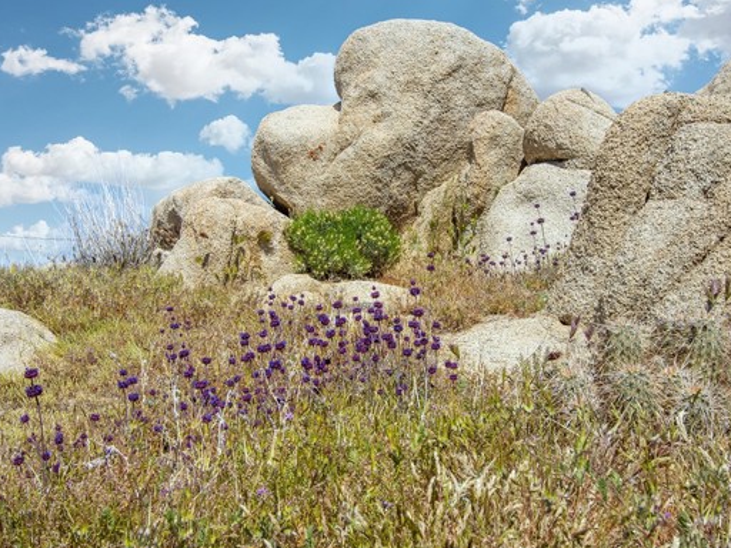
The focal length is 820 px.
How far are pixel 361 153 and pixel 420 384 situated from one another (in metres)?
9.80

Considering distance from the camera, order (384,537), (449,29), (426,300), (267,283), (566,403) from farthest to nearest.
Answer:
(449,29)
(267,283)
(426,300)
(566,403)
(384,537)

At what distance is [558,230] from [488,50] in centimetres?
432

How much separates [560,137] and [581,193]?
3.65ft

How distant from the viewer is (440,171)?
15.5 m

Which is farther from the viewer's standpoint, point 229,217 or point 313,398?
point 229,217

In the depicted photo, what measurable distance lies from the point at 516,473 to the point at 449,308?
5.91m

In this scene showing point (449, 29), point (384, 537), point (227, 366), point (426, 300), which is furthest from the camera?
point (449, 29)

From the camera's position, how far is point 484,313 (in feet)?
30.7

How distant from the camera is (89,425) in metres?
5.82

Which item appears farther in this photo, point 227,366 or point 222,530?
point 227,366

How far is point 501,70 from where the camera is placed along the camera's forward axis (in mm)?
15789

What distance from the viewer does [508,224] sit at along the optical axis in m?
13.4

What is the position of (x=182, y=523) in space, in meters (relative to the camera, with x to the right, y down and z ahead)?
(-0.72, 0.97, 3.21)

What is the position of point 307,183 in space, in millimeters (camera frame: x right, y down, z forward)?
(-1089, -1707, 15506)

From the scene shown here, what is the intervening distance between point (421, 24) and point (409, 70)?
100 centimetres

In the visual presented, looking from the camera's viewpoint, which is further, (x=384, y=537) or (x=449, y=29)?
(x=449, y=29)

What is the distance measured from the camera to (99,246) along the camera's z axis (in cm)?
1668

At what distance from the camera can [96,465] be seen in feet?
13.2

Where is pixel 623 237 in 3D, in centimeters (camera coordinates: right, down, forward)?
(246, -35, 785)

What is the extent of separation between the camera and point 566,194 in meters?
13.5

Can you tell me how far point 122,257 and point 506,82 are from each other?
8.35m

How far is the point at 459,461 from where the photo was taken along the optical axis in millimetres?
3644
